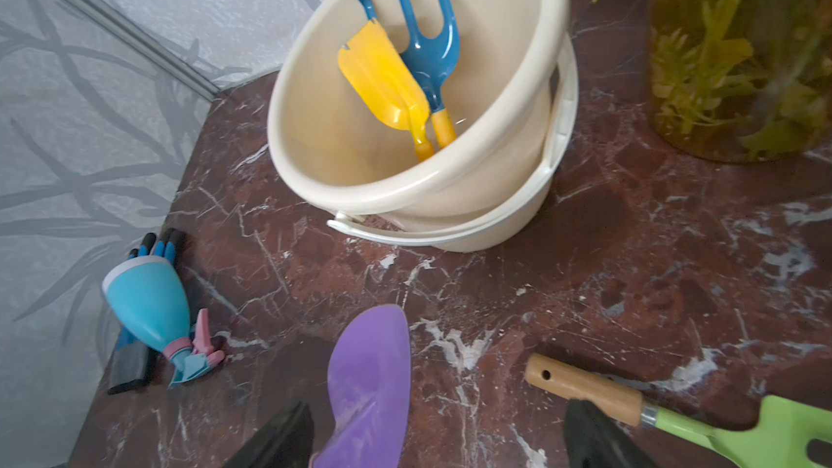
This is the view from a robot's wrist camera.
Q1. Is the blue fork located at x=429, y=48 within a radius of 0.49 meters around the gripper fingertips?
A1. yes

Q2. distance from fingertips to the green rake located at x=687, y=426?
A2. approx. 0.220 meters

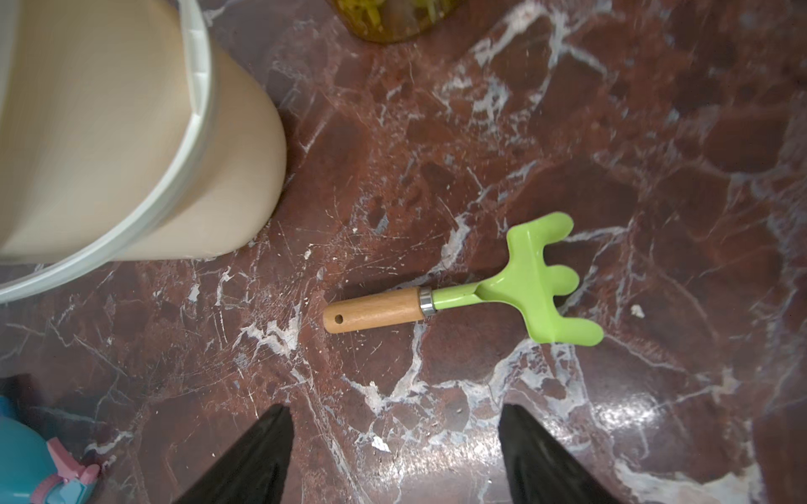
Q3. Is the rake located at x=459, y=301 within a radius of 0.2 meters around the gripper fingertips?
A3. yes

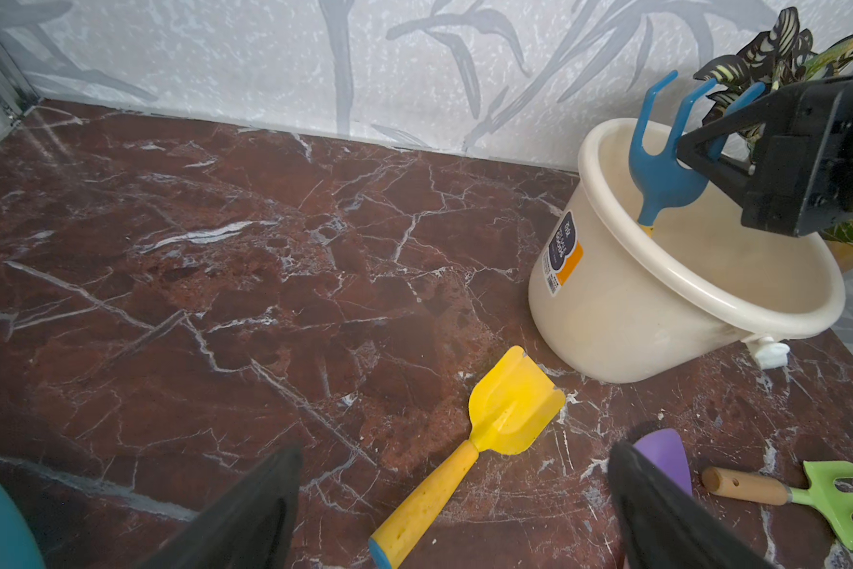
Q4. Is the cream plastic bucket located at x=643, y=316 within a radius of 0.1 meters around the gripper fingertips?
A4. no

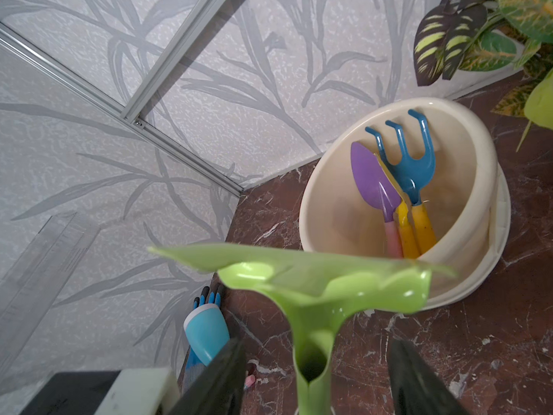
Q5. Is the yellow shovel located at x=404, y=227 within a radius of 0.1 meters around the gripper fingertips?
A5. no

